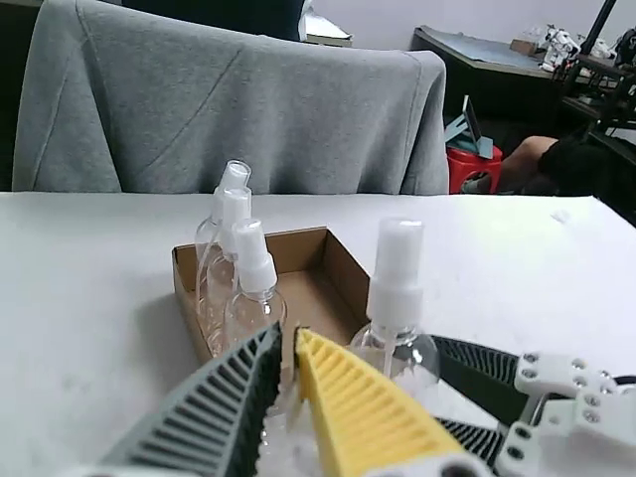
Find out if the held bottle @ 397,288 is farther than 3.8 inches from the camera
Write 1 for yes and 0 for no. Answer: 1
camera to the point at 198,130 distance pls Answer: 22.1 inches.
Distance of the point at 322,255 from the lens? Answer: 20.5 inches.
